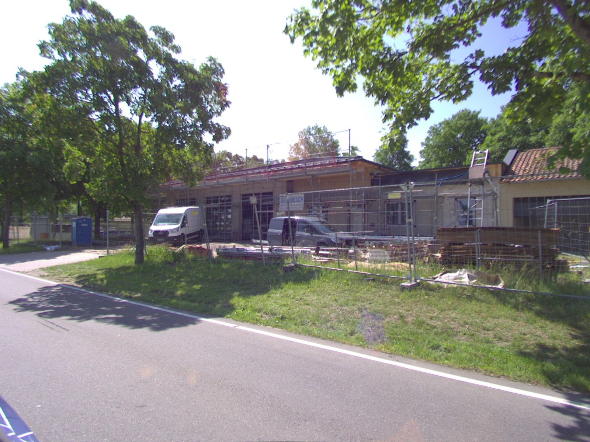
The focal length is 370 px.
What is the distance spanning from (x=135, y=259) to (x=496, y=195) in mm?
15847

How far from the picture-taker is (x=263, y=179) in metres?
23.7

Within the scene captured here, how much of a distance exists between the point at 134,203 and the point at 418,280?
31.4 ft

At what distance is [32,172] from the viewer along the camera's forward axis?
2496 centimetres

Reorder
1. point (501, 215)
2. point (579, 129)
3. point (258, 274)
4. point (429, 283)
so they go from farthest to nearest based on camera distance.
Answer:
point (579, 129), point (501, 215), point (258, 274), point (429, 283)

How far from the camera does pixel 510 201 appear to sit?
58.4 feet

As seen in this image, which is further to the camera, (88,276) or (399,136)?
(88,276)

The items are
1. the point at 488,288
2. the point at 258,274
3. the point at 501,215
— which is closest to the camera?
the point at 488,288

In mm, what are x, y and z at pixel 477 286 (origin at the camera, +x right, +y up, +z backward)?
(3160, -1096, -6440)

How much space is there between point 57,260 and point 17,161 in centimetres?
858

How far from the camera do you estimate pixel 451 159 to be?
45.3 meters

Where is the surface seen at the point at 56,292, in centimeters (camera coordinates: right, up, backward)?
(-595, -173, -905)

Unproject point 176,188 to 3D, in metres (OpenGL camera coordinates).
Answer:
(-9.65, 2.58, -29.68)

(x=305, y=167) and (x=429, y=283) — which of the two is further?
(x=305, y=167)

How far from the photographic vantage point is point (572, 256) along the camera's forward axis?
653 cm

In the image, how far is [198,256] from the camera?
1195cm

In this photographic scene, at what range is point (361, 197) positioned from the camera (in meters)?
20.9

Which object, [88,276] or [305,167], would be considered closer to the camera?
[88,276]

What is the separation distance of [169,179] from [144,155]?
6.19 feet

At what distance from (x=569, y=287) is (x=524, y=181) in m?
12.7

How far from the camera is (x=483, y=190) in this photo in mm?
17185

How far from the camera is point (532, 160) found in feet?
62.6

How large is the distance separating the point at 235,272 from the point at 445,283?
542 centimetres
